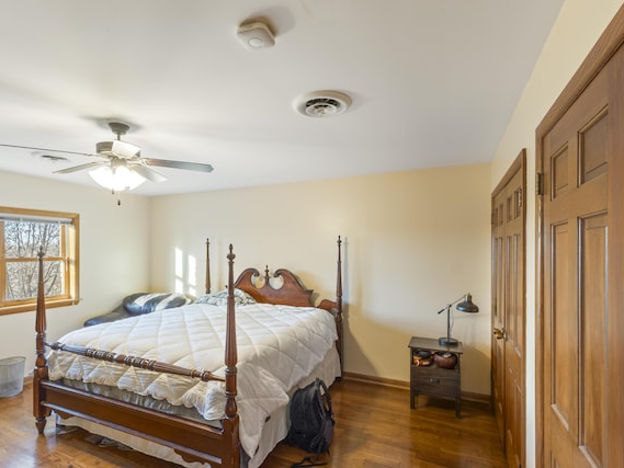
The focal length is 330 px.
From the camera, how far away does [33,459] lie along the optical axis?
2.26 metres

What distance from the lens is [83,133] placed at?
236cm

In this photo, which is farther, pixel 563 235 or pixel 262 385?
pixel 262 385

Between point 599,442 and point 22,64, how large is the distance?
2530 mm

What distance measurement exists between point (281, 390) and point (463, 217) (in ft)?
8.20

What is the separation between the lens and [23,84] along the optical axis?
166 centimetres

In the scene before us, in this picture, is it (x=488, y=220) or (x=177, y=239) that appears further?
(x=177, y=239)

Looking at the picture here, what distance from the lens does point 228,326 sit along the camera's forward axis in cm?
197

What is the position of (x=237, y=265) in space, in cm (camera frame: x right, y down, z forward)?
(-104, 44, 456)

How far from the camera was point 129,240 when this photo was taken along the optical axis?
487 cm

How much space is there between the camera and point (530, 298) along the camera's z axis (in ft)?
5.36

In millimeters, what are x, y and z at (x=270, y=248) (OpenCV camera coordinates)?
(-556, 189, 4364)

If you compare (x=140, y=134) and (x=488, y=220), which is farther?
(x=488, y=220)

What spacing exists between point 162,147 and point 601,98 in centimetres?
275

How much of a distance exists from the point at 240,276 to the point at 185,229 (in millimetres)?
1286

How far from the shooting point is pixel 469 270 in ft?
11.4

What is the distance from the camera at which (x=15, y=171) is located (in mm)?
3479

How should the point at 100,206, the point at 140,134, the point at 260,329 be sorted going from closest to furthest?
the point at 140,134
the point at 260,329
the point at 100,206

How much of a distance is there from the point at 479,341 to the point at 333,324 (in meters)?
1.46

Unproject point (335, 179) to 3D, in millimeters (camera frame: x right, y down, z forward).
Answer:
(270, -662, 4054)

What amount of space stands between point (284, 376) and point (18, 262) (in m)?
3.38

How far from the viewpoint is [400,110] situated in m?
2.10

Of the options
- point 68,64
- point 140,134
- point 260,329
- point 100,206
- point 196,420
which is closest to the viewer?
point 68,64
